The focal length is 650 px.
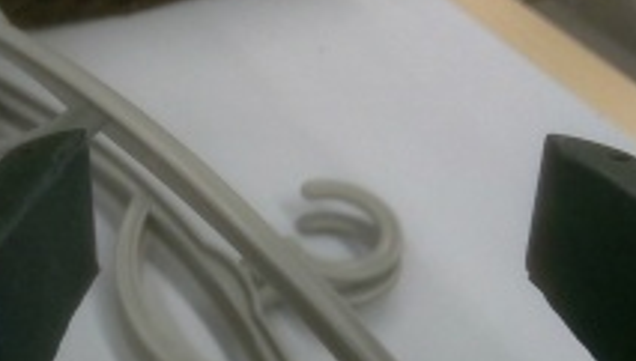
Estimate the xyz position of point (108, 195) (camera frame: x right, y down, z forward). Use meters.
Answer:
(-0.104, 0.007, 0.316)

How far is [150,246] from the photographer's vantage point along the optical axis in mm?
304

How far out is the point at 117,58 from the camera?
1.261 ft

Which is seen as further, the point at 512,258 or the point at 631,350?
the point at 512,258

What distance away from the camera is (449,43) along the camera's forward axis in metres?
0.471

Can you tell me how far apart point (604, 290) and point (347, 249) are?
24.3cm

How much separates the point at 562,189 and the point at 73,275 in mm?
69

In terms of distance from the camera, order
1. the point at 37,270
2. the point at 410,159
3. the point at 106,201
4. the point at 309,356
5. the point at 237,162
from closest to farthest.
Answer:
the point at 37,270
the point at 309,356
the point at 106,201
the point at 237,162
the point at 410,159

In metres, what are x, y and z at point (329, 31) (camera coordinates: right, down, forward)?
(0.008, -0.105, 0.450)

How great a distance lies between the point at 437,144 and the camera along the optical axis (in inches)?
15.63

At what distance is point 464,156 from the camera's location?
39.6 cm

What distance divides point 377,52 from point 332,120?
82mm

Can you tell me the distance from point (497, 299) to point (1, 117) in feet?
0.862

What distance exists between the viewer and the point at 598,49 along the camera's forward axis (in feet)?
5.673

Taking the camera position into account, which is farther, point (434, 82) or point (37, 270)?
point (434, 82)

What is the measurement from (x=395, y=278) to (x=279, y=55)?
183 mm

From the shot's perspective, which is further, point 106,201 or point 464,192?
point 464,192

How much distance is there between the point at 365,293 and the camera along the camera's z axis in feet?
0.967

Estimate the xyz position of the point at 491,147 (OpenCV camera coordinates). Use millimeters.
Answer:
(104, -21, 406)

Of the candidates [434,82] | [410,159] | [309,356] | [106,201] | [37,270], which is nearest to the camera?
[37,270]

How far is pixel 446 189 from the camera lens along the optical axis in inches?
14.72

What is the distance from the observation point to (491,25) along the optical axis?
1.706 ft

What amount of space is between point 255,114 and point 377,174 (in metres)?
0.079
